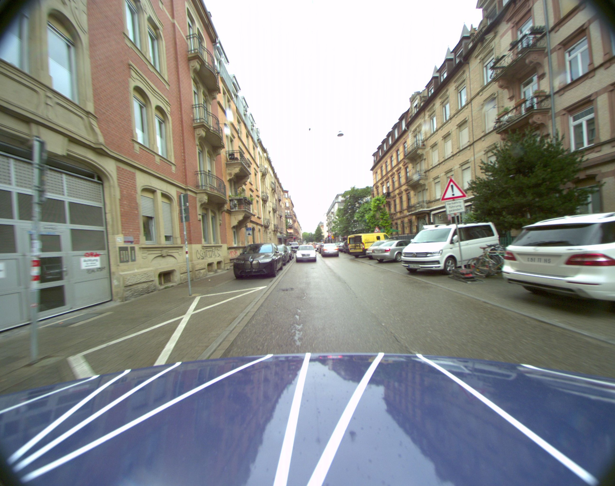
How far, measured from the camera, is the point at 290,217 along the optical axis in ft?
258

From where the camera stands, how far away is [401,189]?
1263 inches

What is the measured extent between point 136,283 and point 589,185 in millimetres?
20678

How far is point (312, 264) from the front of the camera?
1758 cm

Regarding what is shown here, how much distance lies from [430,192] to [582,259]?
23.6 m

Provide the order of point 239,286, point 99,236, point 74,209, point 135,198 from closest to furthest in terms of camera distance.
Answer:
1. point 74,209
2. point 99,236
3. point 135,198
4. point 239,286

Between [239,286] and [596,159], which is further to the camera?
[596,159]

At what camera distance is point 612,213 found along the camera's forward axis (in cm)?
1009

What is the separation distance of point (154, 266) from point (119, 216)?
6.98 feet

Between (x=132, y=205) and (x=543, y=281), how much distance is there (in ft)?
36.2

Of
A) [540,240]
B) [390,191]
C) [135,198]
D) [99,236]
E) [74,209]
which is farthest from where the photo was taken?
[390,191]

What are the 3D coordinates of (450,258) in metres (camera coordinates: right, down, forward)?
(5.23, 0.49, 7.97)

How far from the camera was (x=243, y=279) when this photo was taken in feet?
35.7

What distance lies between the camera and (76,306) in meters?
5.47

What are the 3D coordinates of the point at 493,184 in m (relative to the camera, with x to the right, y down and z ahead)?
(9.80, -3.20, 11.43)

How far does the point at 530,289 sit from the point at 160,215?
37.1 feet

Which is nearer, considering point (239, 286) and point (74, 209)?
point (74, 209)

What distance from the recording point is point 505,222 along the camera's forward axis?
11.8m

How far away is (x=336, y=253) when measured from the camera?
23.4m

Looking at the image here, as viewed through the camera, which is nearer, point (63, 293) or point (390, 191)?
point (63, 293)

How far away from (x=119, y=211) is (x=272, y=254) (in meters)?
6.13

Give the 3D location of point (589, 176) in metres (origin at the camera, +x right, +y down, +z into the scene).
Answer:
(14.03, -3.42, 10.77)

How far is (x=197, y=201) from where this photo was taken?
1101cm
